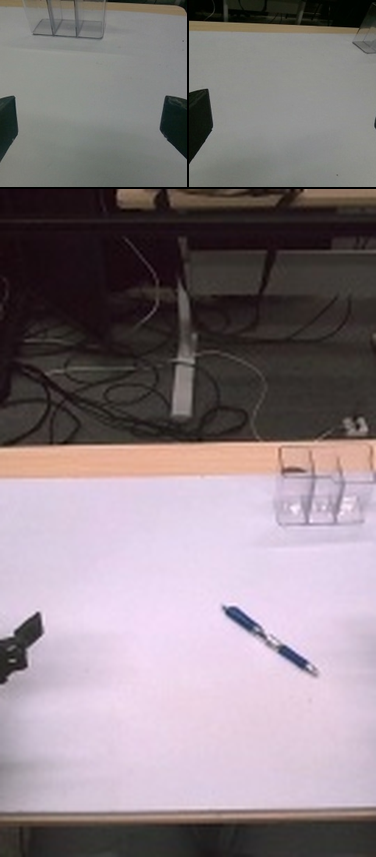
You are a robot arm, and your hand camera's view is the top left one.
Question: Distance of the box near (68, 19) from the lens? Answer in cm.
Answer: It's about 27 cm away.

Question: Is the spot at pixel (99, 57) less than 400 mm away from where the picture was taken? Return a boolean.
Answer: true

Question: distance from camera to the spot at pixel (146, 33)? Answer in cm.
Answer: Estimated at 29 cm.

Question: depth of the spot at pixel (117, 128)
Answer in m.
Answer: Close to 0.18 m.

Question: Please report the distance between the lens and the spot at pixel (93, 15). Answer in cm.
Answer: Estimated at 25 cm.

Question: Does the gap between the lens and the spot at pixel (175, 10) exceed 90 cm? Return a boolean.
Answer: false

